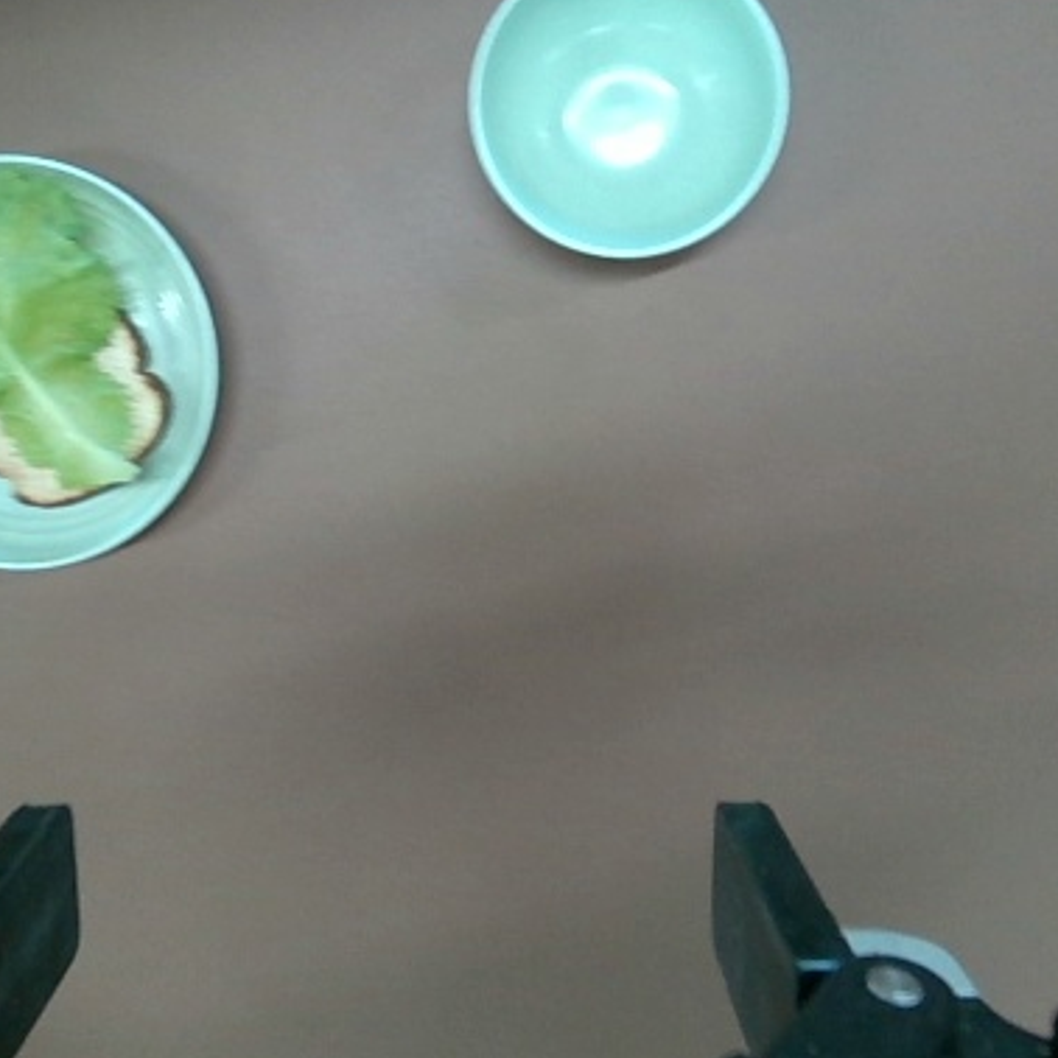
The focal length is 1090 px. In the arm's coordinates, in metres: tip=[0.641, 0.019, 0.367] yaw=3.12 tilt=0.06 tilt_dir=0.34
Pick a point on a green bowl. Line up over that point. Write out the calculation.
Green bowl: pixel (628, 82)
Where the gripper would land: (489, 460)
Offset right in the image ≈ 0.067 m
Offset up in the image ≈ 0.177 m
Image right, in the arm's axes = (cos(yaw), sin(yaw)) = (cos(3.12), sin(3.12)) = (-1.000, 0.022)
Image up, in the arm's axes = (-sin(yaw), cos(yaw)) = (-0.022, -1.000)
Move = offset right · image right + offset up · image up = 0.067 · (-1.000, 0.022) + 0.177 · (-0.022, -1.000) = (-0.071, -0.176) m
Goal = tip + move = (0.641, 0.019) + (-0.071, -0.176) = (0.570, -0.157) m
Distance to move = √((-0.071)² + (-0.176)²) = 0.190 m
Lined up to begin with (within 0.02 m)? 0.190 ≥ 0.02, so no
